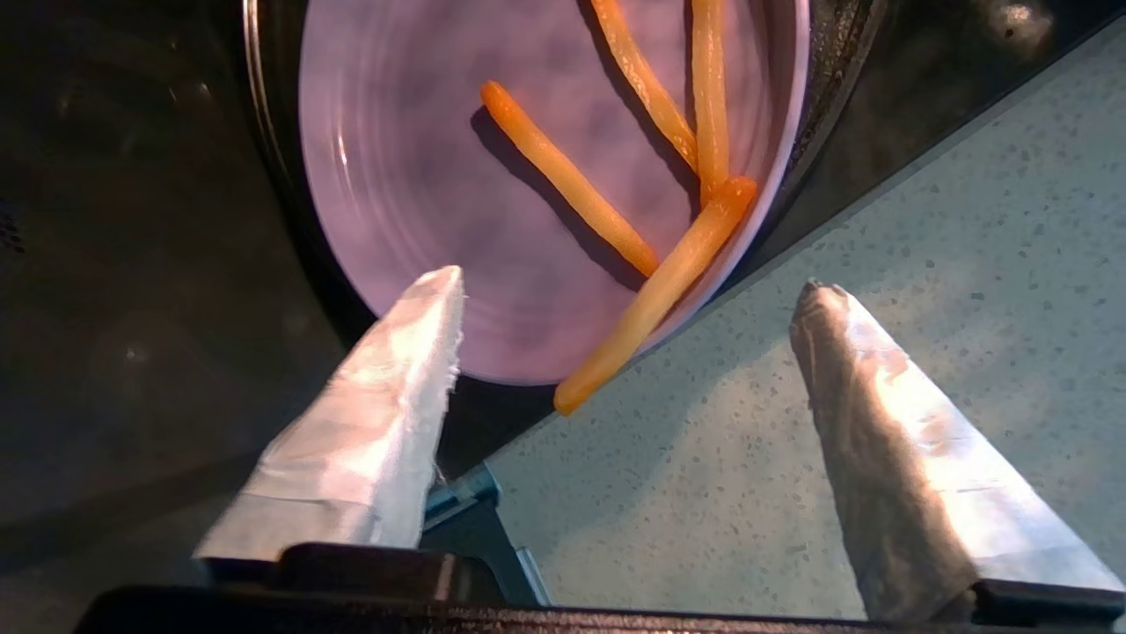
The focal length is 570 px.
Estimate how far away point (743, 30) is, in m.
0.16
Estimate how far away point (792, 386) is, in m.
0.23
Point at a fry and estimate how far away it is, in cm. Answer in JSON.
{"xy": [533, 143], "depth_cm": 19.0}
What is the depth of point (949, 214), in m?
0.20
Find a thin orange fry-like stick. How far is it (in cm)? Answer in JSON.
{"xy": [639, 73], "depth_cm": 17.4}
